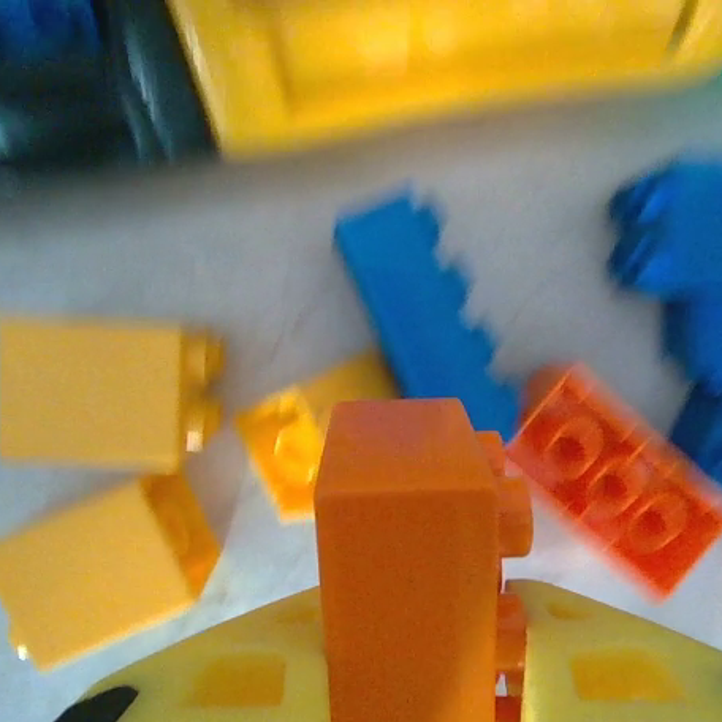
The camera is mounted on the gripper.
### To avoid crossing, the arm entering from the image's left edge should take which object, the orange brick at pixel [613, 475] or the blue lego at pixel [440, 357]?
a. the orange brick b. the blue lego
b

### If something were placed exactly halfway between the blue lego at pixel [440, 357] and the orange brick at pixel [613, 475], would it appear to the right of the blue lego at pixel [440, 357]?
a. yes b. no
a

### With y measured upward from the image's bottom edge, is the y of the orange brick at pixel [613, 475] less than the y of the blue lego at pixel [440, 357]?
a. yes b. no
a

